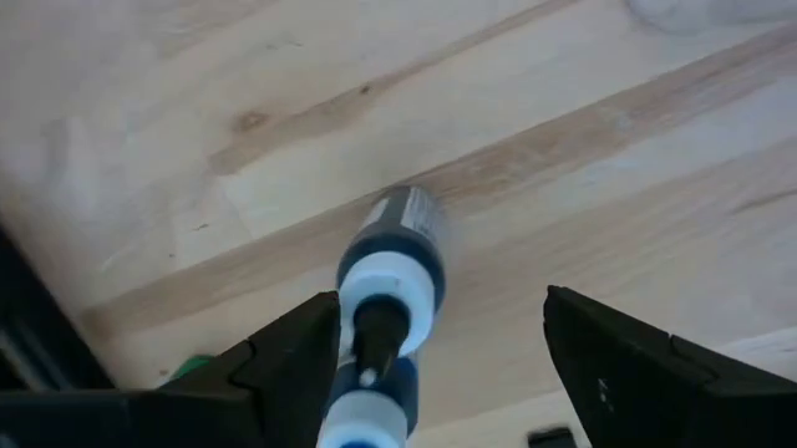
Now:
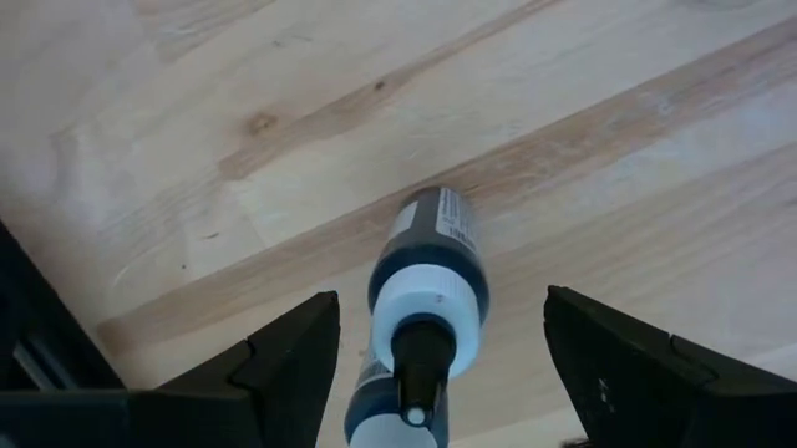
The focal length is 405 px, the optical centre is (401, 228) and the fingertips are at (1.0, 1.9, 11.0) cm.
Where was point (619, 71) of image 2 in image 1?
[583, 87]
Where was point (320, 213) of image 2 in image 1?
[306, 208]
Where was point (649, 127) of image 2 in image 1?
[611, 138]
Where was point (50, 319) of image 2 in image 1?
[34, 304]
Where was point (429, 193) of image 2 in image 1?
[399, 191]
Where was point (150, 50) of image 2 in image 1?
[146, 48]
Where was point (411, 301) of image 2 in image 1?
[372, 283]
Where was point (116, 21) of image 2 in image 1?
[112, 20]
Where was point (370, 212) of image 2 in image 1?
[352, 208]
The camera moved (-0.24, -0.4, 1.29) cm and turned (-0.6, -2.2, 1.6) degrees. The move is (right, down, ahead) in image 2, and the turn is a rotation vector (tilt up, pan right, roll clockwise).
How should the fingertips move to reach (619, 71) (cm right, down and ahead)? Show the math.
Same point in image 1: (583, 87)
Lens distortion: small
Corrected for the turn = (583, 87) rotated by (0.6, 2.2, -1.6) degrees = (599, 74)
Shift in x = 599 - 619 = -20 px
Pixels from centre = 599 - 401 = 198 px
Depth = (focal length * move right - pixels from centre * move ahead) / shift = (405 * (-0.24) - 198 * 1.29) / (-20) = (-97.2 - 255.42) / (-20) = -352.62 / (-20) = 17.6 cm
Right of the camera = (x - centre x) * depth / focal length = (619 - 401) * 17.6 / 405 = 9.5 cm
Down from the camera = (y - centre y) * depth / focal length = (71 - 228) * 17.6 / 405 = -6.8 cm
Offset = (right, down, depth) - fingertips = (9.5, -6.8, 17.6) - (1.0, 1.9, 11.0) = (8.5, -8.7, 6.6) cm
Would closing now pinch that exact spot? no
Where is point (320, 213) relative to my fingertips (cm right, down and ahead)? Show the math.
Same point in image 1: (306, 208)
Lens distortion: small
Corrected for the turn = (306, 208) rotated by (0.6, 2.2, -1.6) degrees = (322, 206)
Shift in y = 206 - 213 = -7 px, too small to triangulate
Estimated depth ≈ 20.4 cm
Right of the camera = (x - centre x) * depth / focal length = (320 - 401) * 20.4 / 405 = -4.1 cm
Down from the camera = (y - centre y) * depth / focal length = (213 - 228) * 20.4 / 405 = -0.8 cm
Offset = (right, down, depth) - fingertips = (-4.1, -0.8, 20.4) - (1.0, 1.9, 11.0) = (-5.1, -2.7, 9.4) cm
Would closing now pinch that exact spot? no
